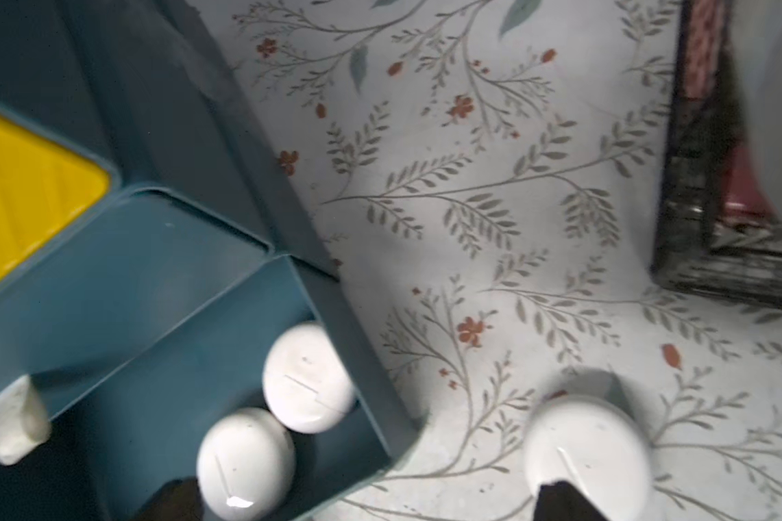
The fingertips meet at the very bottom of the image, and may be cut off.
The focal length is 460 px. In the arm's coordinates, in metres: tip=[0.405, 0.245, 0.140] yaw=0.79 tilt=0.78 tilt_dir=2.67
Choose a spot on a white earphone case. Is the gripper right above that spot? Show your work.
White earphone case: pixel (307, 381)
Where the gripper would land: (457, 436)
Error right in the picture ≈ -0.066 m
Error up in the picture ≈ 0.023 m
Picture right, in the arm's axes = (cos(yaw), sin(yaw)) = (cos(0.79), sin(0.79)) = (0.704, 0.710)
Picture up, in the arm's axes = (-sin(yaw), cos(yaw)) = (-0.710, 0.704)
Move = error right × picture right + error up × picture up = -0.066 × (0.704, 0.710) + 0.023 × (-0.710, 0.704) = (-0.063, -0.031) m
New position = tip + move = (0.405, 0.245) + (-0.063, -0.031) = (0.342, 0.214) m
Length of the move = √((-0.063)² + (-0.031)²) = 0.070 m
Lined up (within 0.02 m)? 0.070 ≥ 0.02, so no
